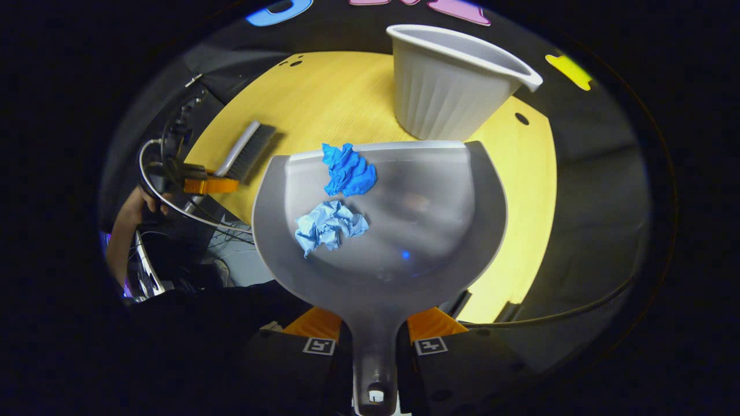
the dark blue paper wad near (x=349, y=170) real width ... 4.1 centimetres
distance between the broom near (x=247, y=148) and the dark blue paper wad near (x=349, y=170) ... 14.2 centimetres
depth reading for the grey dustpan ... 14.3 centimetres
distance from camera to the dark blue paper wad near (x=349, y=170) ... 15.1 centimetres
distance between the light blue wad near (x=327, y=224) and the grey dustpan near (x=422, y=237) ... 7.8 centimetres
